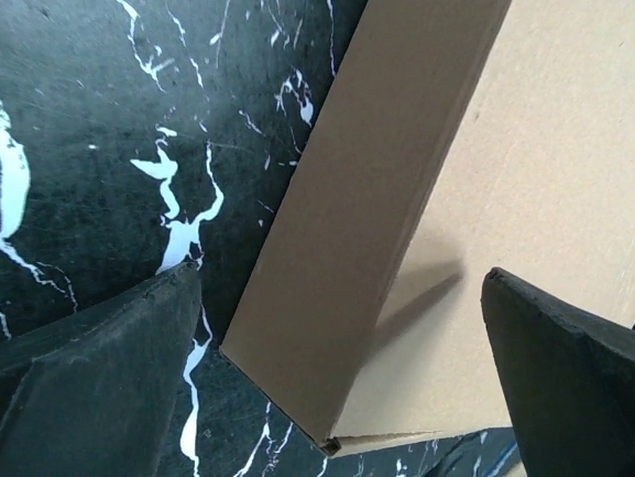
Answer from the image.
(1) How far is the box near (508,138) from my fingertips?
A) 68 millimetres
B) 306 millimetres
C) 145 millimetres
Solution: A
